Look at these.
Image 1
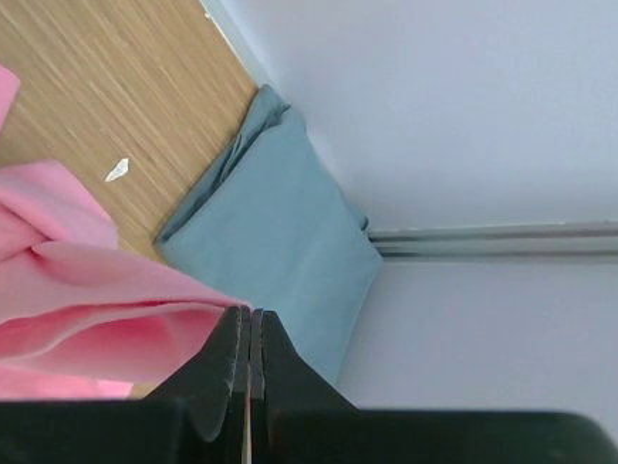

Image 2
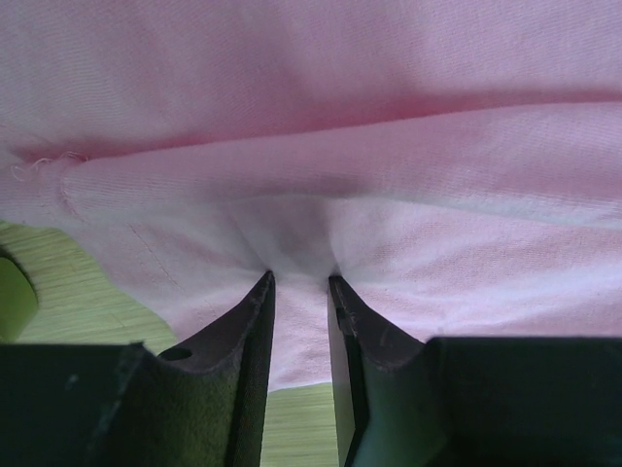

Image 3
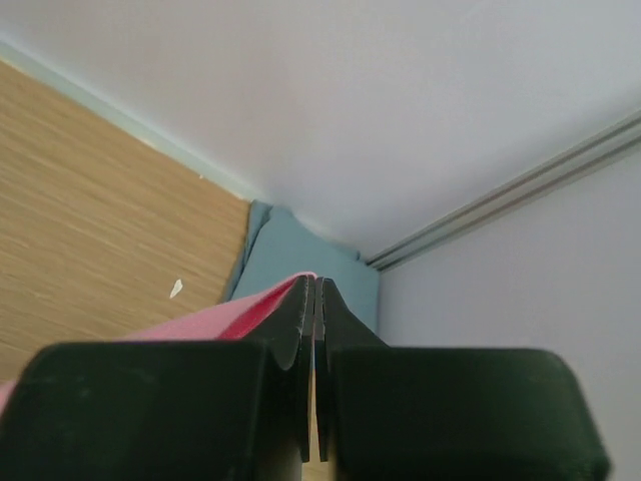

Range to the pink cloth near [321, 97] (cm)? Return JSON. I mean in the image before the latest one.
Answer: {"answer_cm": 11.0}
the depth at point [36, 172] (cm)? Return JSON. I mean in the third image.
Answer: {"answer_cm": 47.0}
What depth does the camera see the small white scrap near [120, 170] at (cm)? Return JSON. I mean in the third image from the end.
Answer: {"answer_cm": 46.2}
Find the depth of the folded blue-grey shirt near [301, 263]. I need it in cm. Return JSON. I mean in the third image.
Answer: {"answer_cm": 62.5}
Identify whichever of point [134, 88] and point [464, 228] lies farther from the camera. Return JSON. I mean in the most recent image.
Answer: {"answer": "point [464, 228]"}
